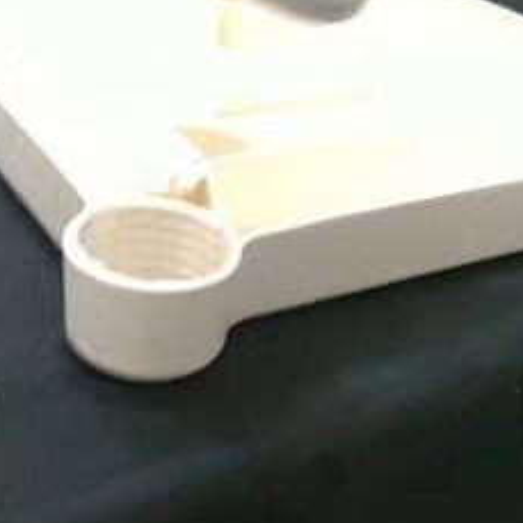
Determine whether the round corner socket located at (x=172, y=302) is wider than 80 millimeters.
No
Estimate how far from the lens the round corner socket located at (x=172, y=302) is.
Looks like 30.4 centimeters.
